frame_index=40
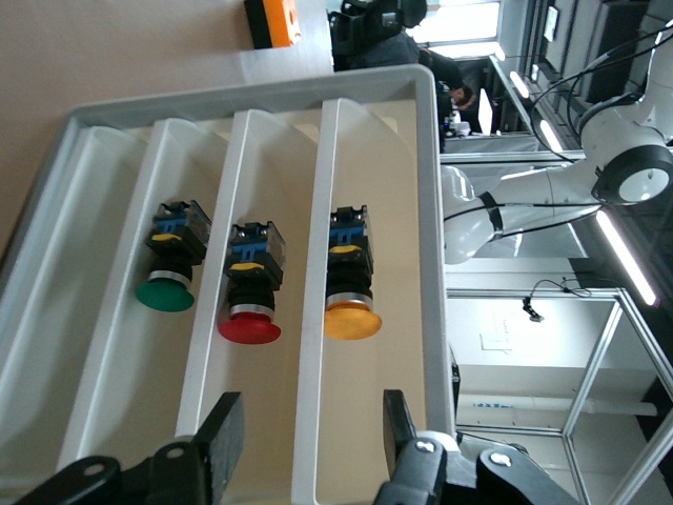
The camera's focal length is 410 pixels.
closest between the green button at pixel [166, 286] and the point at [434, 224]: The point at [434, 224]
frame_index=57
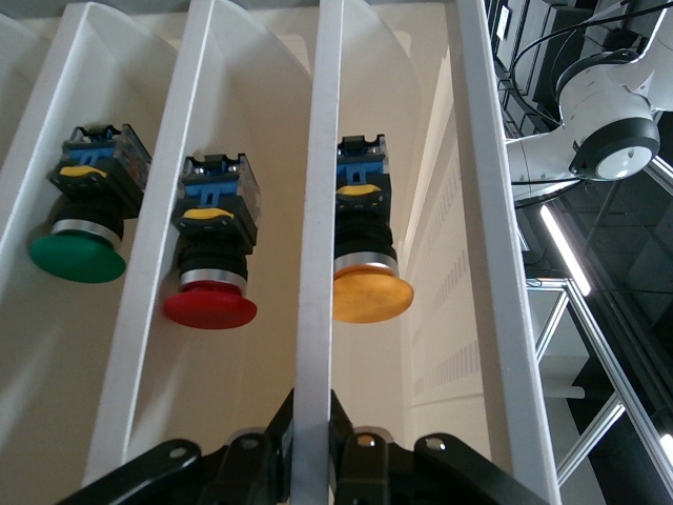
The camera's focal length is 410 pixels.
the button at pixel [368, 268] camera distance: 156 mm
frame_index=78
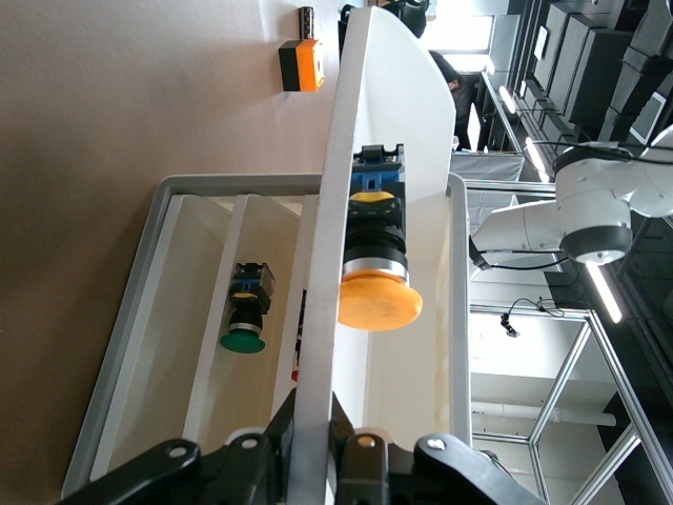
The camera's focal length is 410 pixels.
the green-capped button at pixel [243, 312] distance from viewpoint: 355 mm
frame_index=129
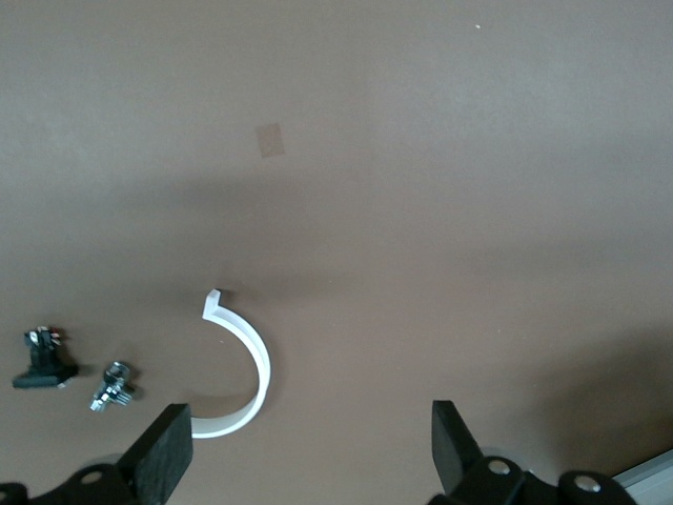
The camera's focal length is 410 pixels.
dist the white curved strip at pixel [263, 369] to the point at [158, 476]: 318 mm
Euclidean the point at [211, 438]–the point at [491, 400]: 330 mm
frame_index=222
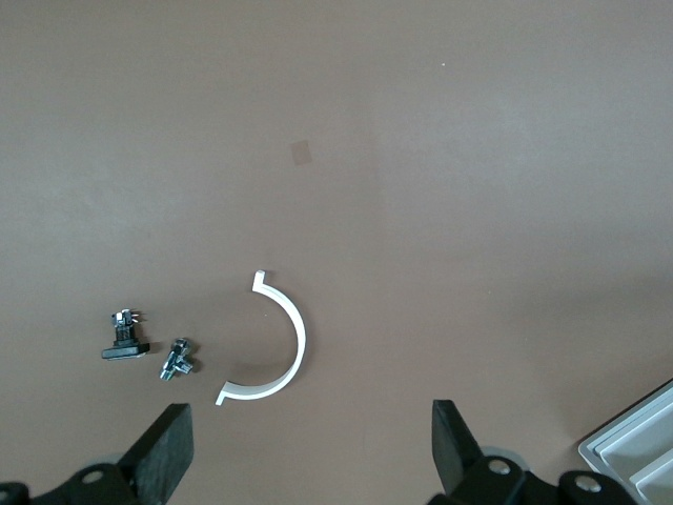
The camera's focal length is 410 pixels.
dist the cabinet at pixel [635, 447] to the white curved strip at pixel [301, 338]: 469 mm
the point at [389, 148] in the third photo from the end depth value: 305 mm
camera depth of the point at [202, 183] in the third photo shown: 383 mm
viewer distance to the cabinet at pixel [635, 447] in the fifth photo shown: 540 mm
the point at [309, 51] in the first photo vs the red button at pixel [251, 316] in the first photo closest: The red button at pixel [251, 316] in the first photo
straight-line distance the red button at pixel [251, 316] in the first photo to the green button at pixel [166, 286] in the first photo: 70 mm
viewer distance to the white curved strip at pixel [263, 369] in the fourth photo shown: 435 mm
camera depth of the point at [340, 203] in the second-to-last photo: 400 mm
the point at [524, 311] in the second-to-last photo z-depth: 434 mm
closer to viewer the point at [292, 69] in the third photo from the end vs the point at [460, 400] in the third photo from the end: The point at [460, 400] in the third photo from the end
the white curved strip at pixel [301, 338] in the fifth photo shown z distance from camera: 540 mm
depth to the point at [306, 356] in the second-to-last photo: 449 mm
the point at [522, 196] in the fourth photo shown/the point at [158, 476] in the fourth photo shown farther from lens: The point at [522, 196] in the fourth photo shown
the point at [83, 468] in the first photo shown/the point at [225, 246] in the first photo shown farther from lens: The point at [225, 246] in the first photo shown
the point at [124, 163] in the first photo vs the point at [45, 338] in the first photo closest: The point at [45, 338] in the first photo
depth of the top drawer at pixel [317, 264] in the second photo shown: 147 mm
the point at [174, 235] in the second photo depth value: 165 mm
